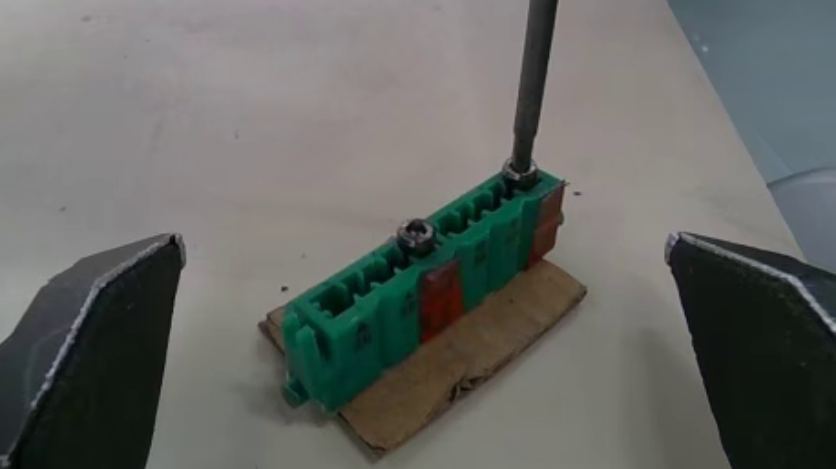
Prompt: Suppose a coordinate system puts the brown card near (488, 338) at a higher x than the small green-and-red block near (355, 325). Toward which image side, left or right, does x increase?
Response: right

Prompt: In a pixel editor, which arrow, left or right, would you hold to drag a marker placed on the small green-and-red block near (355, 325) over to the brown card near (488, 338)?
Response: right

